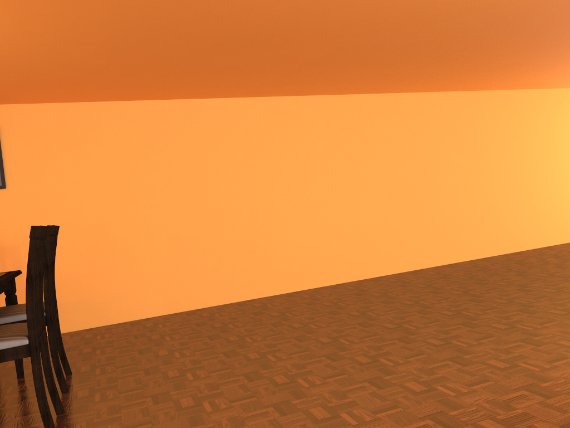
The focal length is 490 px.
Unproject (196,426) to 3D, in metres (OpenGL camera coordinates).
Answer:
(-0.32, -0.78, -1.82)

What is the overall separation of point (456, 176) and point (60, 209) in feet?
12.0

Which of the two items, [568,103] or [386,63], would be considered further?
[568,103]

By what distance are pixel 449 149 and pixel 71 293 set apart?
370 cm

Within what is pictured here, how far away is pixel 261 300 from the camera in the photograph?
4.10 meters

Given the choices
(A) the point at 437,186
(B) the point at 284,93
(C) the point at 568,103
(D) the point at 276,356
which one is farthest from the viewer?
(C) the point at 568,103

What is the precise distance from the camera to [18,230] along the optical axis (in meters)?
3.59

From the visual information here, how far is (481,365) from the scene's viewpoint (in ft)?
6.94

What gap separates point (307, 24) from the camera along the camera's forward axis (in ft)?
8.62

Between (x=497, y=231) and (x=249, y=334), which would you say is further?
(x=497, y=231)

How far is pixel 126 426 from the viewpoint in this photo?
74.3 inches

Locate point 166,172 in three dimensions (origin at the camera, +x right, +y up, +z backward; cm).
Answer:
(-95, 33, -397)

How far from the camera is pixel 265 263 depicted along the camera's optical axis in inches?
167

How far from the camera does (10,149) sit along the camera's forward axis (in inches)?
141

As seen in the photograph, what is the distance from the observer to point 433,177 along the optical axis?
4.87m

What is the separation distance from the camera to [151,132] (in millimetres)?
3932

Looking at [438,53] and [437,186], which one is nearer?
[438,53]

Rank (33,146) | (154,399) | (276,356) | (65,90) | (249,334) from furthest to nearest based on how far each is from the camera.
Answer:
(33,146) > (65,90) > (249,334) > (276,356) > (154,399)

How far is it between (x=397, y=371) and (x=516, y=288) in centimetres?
180

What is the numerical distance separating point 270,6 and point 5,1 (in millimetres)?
1126

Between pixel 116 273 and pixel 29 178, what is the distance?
945 mm

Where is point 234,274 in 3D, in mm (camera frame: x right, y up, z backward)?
(-428, -507, -4146)

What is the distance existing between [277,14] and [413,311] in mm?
1971
